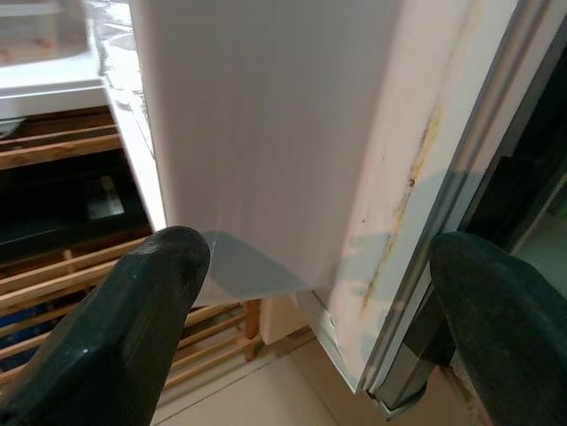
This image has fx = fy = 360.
Q1. Estimate the distance that separates the point at x=260, y=60 and the point at x=362, y=104. (Unit: centimetres)
A1. ~3.6 centimetres

Q2. Estimate the distance that separates the point at x=431, y=27 and the point at x=451, y=55. (Unit: centimetres)
A2. ~1.0 centimetres

Q3. Estimate the distance that separates the point at x=287, y=287 and the point at x=401, y=30. (Unit: centimetres)
A3. ~9.6 centimetres

Q4. Can you tell me which is farther away, the point at x=126, y=205 or the point at x=287, y=287?
A4. the point at x=126, y=205

Q5. What's the depth of the point at x=260, y=60 in this frame? (Unit: centimetres)
A5. ~8.5 centimetres

